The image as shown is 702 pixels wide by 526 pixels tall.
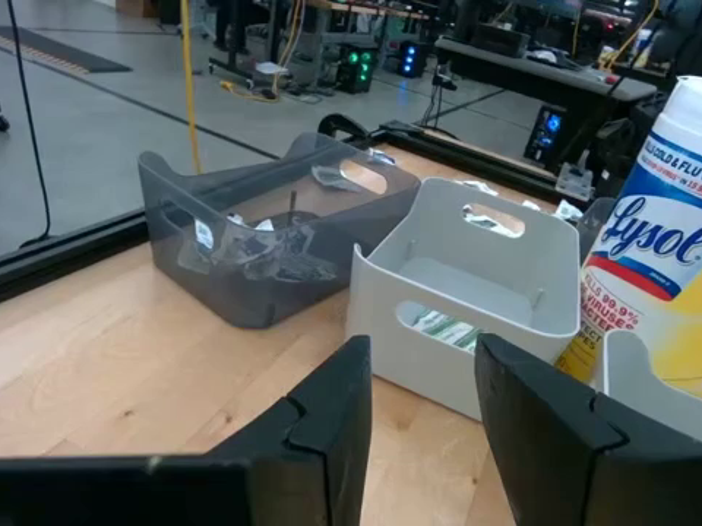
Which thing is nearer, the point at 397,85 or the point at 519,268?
the point at 519,268

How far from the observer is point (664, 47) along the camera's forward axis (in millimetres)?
554

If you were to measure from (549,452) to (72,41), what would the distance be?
16.137 feet

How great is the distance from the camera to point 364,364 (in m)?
0.089

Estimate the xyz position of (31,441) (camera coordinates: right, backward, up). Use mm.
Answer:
(-149, -227, -84)

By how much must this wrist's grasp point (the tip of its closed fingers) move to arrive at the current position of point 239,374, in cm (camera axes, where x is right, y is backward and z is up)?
(-8.3, -17.8, -4.7)

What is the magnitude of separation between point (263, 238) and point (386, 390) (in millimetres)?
121

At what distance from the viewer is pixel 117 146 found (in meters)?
2.453

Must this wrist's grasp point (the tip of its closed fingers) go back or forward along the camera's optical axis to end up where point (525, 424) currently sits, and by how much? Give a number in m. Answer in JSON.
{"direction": "back", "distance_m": 0.032}

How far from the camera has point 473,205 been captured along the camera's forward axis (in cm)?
46.9

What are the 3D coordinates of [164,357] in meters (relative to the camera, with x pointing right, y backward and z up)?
(-0.111, -0.288, -0.056)

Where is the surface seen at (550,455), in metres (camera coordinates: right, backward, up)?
(0.030, -0.069, -0.029)

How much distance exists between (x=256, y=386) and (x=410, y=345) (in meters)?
0.094

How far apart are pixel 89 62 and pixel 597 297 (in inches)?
161.84

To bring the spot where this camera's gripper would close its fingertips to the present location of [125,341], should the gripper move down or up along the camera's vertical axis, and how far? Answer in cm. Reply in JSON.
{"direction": "down", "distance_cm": 2.8}

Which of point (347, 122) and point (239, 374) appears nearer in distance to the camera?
point (239, 374)

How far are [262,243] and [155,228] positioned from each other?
3.77 inches

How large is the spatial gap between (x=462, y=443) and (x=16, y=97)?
3.360m

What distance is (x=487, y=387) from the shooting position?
95mm

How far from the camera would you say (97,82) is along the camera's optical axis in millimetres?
3248

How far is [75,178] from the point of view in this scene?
208.2 centimetres

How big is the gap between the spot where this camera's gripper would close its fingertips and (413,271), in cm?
32.4

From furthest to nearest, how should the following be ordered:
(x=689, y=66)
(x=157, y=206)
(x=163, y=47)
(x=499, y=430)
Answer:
(x=163, y=47) → (x=689, y=66) → (x=157, y=206) → (x=499, y=430)

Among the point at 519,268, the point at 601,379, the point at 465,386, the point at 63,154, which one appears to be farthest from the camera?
the point at 63,154

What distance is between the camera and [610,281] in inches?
10.94

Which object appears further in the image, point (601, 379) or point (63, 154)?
point (63, 154)

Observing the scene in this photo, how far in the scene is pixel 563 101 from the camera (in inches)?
40.56
